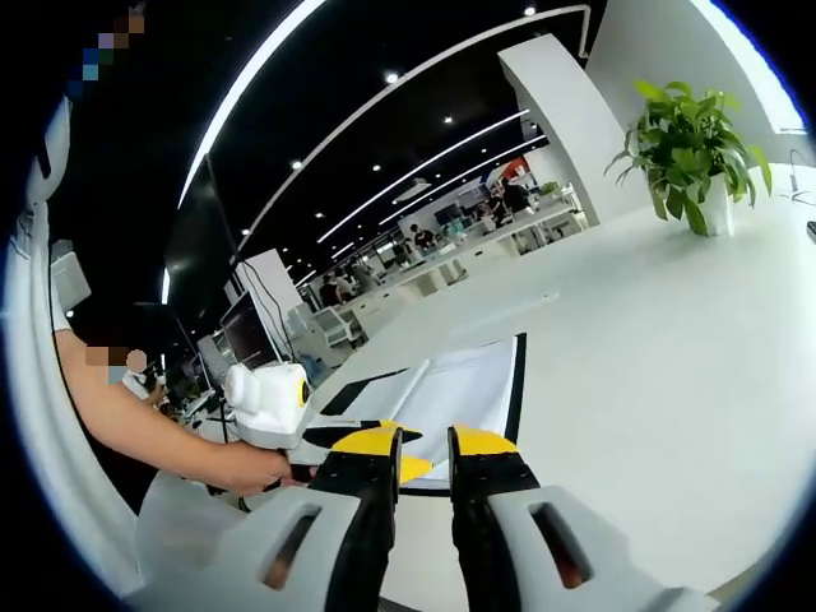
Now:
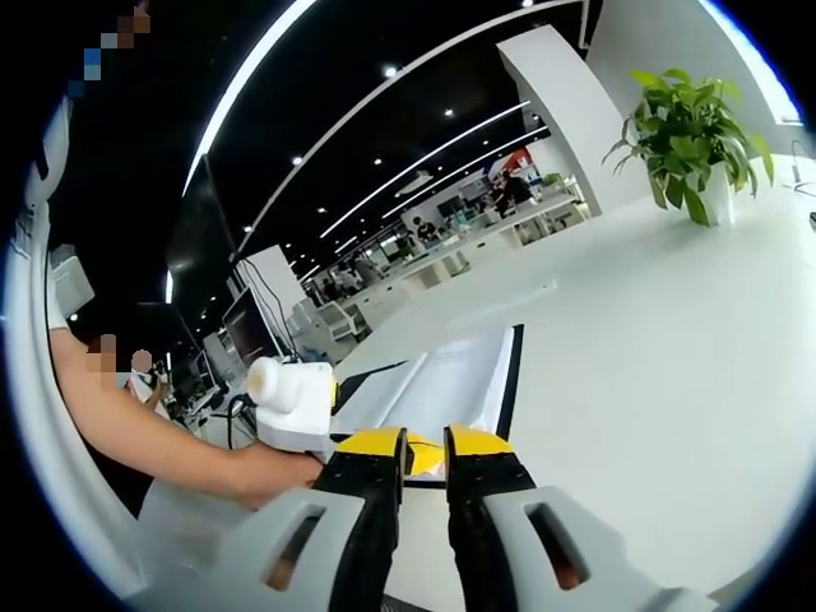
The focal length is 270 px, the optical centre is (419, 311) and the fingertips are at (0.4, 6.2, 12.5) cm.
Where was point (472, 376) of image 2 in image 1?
[477, 384]
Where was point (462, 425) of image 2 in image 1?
[466, 425]
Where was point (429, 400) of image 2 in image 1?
[434, 408]
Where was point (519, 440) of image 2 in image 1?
[526, 446]
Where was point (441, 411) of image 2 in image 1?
[447, 418]
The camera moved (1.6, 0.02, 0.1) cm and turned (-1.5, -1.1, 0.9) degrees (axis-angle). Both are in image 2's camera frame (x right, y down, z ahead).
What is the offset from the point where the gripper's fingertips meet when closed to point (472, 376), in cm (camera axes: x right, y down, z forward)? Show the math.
Match in image 1: (477, 384)
Lens distortion: too large to triangulate
Depth ~ 37.9 cm
Right of the camera ~ 7.6 cm
Down from the camera ~ 9.5 cm
From the fingertips = (right, down, depth) - fingertips = (7.6, 9.5, 37.9) - (0.4, 6.2, 12.5) = (7.2, 3.3, 25.4) cm
Between the fingers? no
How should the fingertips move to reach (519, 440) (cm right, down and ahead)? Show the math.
Match in image 1: (526, 446)
Lens distortion: too large to triangulate
Depth ~ 23.4 cm
Right of the camera ~ 9.9 cm
Down from the camera ~ 12.9 cm
From the fingertips = (right, down, depth) - fingertips = (9.9, 12.9, 23.4) - (0.4, 6.2, 12.5) = (9.5, 6.7, 10.9) cm
Between the fingers? no
